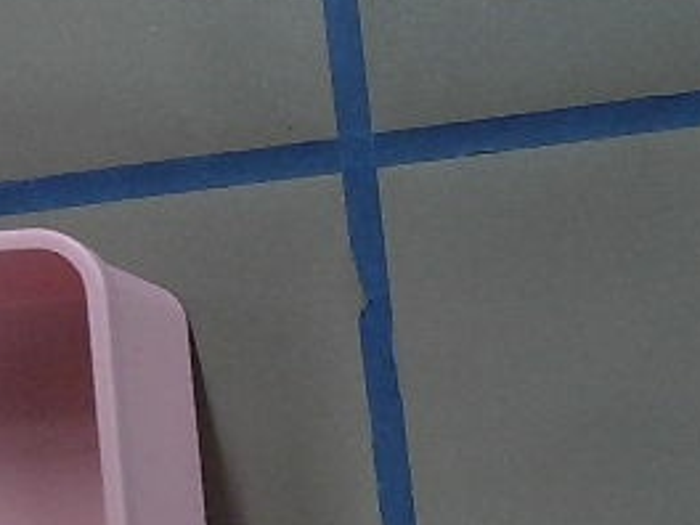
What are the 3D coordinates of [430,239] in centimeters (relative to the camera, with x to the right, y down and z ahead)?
(2.3, -0.6, 35.4)

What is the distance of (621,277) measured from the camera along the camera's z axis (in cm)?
34.8

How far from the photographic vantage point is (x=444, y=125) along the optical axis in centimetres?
35.5

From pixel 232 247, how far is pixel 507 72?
0.311 ft

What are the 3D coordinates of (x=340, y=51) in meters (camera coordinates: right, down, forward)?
(-0.003, -0.061, 0.359)

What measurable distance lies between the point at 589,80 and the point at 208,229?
0.119 m

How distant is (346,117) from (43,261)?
4.43 inches

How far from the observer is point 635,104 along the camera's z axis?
0.349 metres

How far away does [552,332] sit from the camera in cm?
34.9

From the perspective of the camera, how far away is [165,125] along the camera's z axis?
0.365 m

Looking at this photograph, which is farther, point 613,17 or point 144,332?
point 613,17

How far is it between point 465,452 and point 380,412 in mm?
27

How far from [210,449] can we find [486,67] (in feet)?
0.449

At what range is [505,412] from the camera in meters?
0.350

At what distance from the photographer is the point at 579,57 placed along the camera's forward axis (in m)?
0.352

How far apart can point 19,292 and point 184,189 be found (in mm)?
56

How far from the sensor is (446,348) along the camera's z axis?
353 mm

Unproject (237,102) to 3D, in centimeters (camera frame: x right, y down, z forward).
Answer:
(-3.3, -4.7, 36.2)

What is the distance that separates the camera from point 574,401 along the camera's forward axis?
348 millimetres
